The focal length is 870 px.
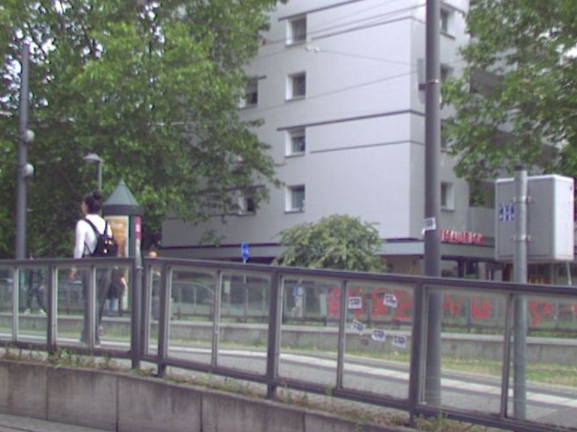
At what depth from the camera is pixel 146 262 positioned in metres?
7.20

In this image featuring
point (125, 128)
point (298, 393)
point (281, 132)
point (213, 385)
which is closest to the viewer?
point (298, 393)

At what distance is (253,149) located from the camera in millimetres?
42698

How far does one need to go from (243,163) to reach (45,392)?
35896 mm

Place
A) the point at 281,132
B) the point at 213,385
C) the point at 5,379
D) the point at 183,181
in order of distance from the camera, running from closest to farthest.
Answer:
the point at 213,385 < the point at 5,379 < the point at 183,181 < the point at 281,132

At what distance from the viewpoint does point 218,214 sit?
47096 millimetres

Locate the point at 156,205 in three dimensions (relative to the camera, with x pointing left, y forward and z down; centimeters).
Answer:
(553, 3651, -44)

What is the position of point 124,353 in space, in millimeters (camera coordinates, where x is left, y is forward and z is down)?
(1640, 8631, 1344)

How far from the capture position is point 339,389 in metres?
5.84

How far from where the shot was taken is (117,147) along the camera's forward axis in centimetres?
3532

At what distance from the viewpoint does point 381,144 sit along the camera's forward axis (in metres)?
40.7

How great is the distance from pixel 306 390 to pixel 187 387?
105cm

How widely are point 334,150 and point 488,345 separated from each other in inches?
1113

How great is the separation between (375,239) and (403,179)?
20.9ft

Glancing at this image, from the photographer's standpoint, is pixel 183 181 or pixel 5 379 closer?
pixel 5 379

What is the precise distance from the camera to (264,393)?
6301mm

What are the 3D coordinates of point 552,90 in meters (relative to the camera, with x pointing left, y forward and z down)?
(-9.77, 32.95, -4.48)

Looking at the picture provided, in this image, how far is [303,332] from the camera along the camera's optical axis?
1727 centimetres

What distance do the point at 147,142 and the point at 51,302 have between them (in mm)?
34304

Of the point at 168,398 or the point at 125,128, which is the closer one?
the point at 168,398

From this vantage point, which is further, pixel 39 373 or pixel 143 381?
pixel 39 373

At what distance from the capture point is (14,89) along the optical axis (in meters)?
44.3

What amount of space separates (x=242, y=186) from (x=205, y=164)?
1.96m
